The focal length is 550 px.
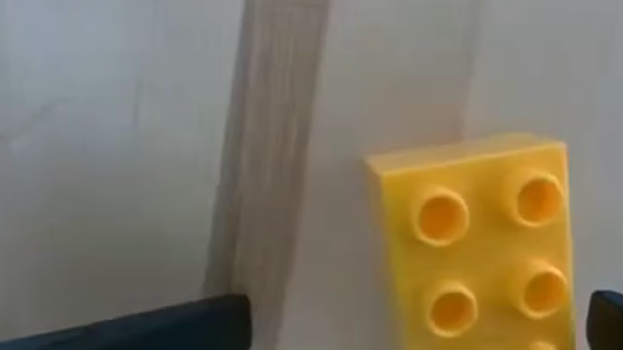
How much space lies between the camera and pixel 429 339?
0.084 metres

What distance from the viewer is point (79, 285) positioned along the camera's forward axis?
103 millimetres

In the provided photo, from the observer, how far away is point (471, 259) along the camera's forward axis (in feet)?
0.271

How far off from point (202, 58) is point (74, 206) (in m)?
0.035

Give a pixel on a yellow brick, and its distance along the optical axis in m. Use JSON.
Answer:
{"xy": [484, 312], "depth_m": 0.084}

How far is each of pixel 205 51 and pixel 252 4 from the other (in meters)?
0.011

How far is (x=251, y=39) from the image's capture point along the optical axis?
0.097m

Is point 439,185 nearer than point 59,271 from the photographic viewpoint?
Yes

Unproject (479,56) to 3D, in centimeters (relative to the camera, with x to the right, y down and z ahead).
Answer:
(3.1, -2.2, 10.0)

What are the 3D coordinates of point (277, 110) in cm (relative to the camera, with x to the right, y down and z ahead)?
(-0.6, -1.1, 10.0)

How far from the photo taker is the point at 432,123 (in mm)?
102

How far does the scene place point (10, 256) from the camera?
3.97 inches

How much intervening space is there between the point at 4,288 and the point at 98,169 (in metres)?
0.028

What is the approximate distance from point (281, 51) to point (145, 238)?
0.042m

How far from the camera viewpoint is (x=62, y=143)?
98 millimetres

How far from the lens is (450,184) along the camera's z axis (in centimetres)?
8.1

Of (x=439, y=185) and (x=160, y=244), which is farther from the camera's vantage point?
(x=160, y=244)

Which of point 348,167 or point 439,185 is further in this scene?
point 348,167
